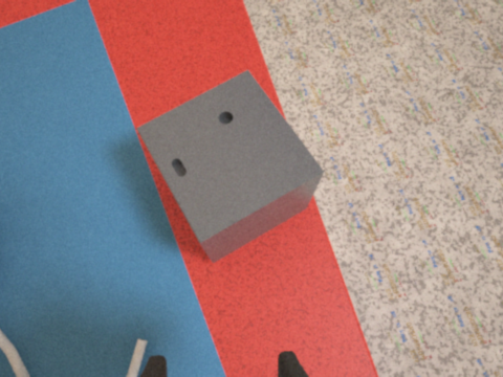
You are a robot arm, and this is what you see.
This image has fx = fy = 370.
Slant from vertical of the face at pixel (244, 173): 90°
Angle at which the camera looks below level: 70°
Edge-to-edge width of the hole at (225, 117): 0.8 centimetres
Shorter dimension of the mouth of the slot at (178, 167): 0.5 centimetres
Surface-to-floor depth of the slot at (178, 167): 0.7 centimetres
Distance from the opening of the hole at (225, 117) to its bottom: 0.7 centimetres
